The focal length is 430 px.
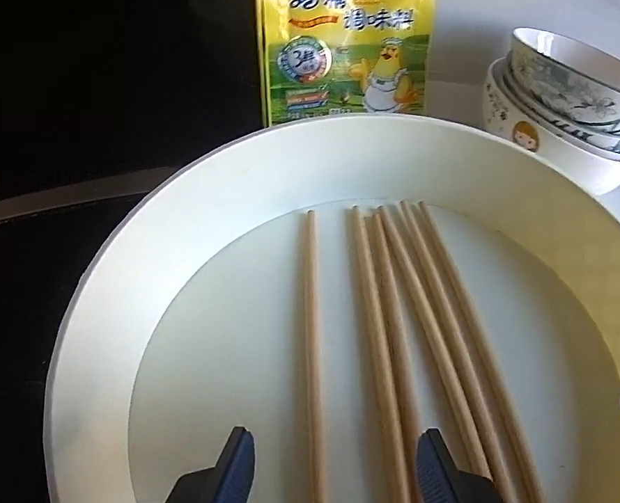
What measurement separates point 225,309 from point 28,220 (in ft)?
0.678

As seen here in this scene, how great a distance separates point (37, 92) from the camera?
0.760 ft

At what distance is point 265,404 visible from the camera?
184 mm

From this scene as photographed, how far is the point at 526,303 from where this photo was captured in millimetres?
218

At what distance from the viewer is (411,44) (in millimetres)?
295

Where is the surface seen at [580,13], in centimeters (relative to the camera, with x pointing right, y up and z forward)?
(22.4, 22.3, 27.5)

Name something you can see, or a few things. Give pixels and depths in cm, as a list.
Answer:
- tray [359,421]: 17.9 cm

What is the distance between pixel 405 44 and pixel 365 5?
4.3cm

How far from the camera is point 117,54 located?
0.736 ft

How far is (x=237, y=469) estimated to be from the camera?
0.318 feet

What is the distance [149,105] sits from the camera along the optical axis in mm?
258

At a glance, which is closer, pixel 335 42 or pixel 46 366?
pixel 46 366

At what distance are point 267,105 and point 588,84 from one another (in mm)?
224

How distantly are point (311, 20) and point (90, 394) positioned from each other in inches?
10.56

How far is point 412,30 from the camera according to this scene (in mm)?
287

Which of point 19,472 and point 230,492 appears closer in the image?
point 230,492

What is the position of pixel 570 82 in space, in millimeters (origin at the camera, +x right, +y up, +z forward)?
(152, 111, 209)

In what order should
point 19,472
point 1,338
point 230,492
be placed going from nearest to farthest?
point 230,492 → point 19,472 → point 1,338
